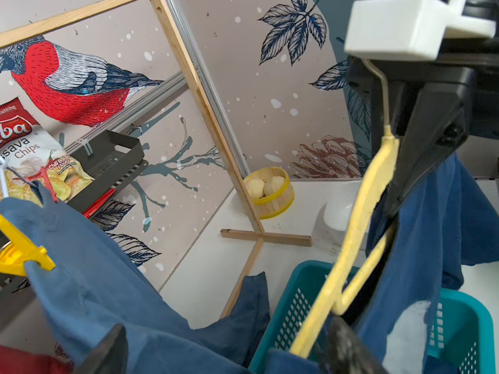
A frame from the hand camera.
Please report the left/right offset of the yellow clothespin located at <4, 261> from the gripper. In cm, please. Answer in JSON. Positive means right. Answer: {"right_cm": -12.7}
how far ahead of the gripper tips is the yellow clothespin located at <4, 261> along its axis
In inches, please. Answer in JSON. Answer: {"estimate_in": 2.4}
